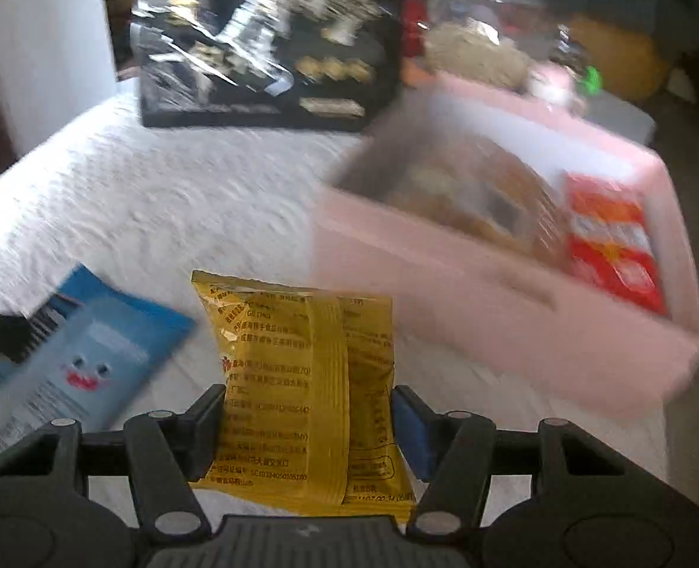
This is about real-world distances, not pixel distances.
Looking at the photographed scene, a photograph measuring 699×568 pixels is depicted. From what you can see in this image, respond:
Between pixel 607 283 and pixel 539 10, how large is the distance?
76.5 cm

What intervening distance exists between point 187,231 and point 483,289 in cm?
18.6

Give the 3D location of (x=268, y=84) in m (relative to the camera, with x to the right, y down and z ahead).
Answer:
(-0.065, -0.168, 0.341)

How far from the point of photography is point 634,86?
4.613 ft

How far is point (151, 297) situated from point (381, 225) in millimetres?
135

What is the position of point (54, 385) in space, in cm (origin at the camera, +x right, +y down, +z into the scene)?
(-14.2, 4.9, 17.5)

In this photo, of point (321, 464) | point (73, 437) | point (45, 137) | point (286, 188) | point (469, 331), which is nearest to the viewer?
point (73, 437)

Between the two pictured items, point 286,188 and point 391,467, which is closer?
point 391,467

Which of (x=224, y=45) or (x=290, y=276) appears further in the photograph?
(x=224, y=45)

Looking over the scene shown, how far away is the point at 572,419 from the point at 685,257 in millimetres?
109

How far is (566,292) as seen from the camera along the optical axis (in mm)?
172

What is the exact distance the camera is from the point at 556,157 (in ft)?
1.027

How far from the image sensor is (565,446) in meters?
0.080

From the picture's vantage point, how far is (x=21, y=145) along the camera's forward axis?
3.950 feet

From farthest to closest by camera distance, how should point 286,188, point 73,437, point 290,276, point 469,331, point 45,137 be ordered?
point 45,137 > point 286,188 > point 290,276 > point 469,331 > point 73,437

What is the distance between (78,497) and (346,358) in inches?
3.69

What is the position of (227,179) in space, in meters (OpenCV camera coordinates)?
(-0.088, -0.077, 0.310)

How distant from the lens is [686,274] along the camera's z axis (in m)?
0.184

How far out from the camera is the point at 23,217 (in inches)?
10.72

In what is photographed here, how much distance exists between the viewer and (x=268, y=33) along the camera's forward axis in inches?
12.61

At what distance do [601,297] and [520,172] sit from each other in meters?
0.085

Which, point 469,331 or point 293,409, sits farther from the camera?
point 469,331

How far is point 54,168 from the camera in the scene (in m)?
0.319
